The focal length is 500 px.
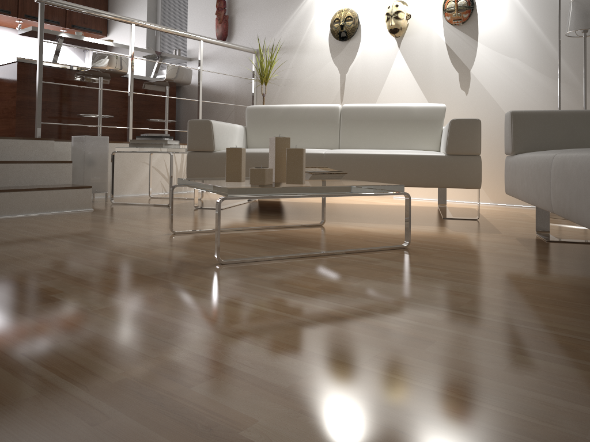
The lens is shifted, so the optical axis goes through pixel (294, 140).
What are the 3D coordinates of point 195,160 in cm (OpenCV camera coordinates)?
(-63, 13, 318)

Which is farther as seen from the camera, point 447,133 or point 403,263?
point 447,133

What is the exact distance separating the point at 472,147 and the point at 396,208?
0.86m

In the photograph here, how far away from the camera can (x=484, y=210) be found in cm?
345

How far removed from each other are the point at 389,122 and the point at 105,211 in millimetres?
1955

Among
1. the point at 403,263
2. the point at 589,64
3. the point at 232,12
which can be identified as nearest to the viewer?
the point at 403,263

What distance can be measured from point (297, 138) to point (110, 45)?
2.73 metres

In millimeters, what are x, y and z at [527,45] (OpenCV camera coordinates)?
(1723, -702, 3739)

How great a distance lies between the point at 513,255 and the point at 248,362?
132 cm

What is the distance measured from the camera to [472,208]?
11.7 ft

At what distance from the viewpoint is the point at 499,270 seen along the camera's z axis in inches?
63.8

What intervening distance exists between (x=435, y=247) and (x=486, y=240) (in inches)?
12.9

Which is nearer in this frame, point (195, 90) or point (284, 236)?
point (284, 236)

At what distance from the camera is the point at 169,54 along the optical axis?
5885 mm

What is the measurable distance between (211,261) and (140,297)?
1.47 feet

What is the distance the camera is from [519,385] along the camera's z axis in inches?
31.5

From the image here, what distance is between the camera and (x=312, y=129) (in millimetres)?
3640

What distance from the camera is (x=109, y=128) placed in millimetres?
5464

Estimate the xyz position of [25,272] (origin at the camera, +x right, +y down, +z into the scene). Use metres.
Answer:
(-0.80, 0.39, 1.50)

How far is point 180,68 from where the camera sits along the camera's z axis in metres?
5.44

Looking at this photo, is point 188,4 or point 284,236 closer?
point 284,236

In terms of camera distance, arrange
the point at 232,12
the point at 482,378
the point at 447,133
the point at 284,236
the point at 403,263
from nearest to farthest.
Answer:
the point at 482,378, the point at 403,263, the point at 284,236, the point at 447,133, the point at 232,12

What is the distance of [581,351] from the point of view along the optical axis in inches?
37.2
